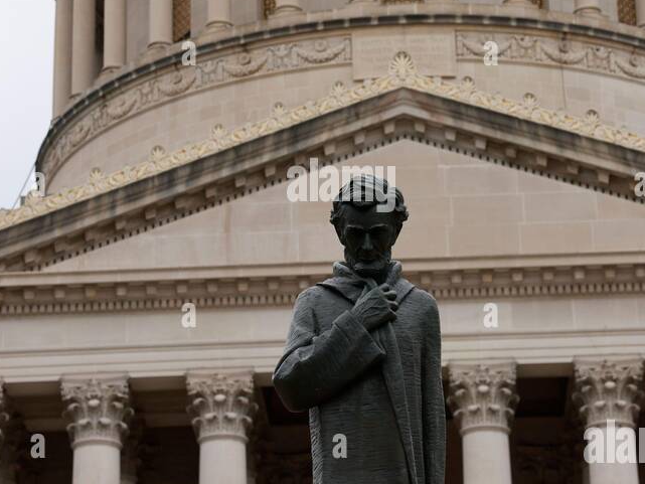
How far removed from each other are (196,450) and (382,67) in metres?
13.5

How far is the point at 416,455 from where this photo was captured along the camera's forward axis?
10251 millimetres

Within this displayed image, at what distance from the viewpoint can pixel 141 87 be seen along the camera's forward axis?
56.1 metres

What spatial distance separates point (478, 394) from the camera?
3765 cm

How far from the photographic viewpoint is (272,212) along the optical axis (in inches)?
1523

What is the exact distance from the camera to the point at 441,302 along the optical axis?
38.2 m

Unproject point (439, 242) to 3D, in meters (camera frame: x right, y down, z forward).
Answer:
(2.04, 0.00, 38.14)

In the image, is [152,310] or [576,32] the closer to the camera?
[152,310]

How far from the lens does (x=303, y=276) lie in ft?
125

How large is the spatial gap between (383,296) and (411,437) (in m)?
0.71

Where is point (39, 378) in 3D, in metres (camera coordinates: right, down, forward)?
(-4.97, 2.40, 38.37)

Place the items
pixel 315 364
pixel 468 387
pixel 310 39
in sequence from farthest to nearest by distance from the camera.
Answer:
1. pixel 310 39
2. pixel 468 387
3. pixel 315 364

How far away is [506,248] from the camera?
3829 centimetres

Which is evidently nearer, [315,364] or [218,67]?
[315,364]

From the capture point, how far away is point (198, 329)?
126 ft

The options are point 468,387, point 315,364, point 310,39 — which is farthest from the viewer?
point 310,39

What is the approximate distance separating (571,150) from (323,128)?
14.4 ft

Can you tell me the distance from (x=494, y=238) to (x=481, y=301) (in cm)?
112

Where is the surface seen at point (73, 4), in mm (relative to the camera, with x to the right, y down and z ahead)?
(-7017, -6705, 61629)

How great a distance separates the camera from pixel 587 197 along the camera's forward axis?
1523 inches

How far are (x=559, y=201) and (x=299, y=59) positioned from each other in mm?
16303

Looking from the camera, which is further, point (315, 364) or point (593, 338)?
point (593, 338)

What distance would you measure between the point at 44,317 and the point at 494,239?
8.09 metres
